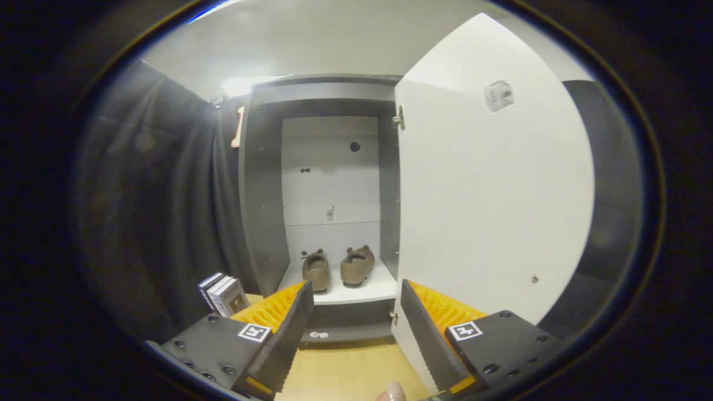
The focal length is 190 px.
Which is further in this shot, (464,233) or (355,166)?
(355,166)

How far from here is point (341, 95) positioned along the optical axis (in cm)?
38.3

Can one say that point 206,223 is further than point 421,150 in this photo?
Yes

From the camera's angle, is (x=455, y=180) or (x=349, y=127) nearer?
(x=455, y=180)

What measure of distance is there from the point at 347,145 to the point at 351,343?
2.730 feet

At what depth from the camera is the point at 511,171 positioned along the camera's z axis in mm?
132

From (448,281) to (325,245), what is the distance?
0.510 metres

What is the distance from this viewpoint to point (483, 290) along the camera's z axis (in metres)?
0.162

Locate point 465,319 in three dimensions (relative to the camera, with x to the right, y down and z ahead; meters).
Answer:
(0.058, 0.073, 0.071)

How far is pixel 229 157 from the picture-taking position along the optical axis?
84.2cm

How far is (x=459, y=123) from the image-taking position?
0.193 m

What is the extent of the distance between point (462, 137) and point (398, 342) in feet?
1.941

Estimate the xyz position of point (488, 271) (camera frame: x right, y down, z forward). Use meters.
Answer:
(0.144, 0.088, 0.161)

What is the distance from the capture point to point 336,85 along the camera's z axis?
0.365m

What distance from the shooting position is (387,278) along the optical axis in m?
0.518

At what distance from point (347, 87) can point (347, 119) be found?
28.7cm

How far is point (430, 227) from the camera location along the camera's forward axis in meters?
0.288
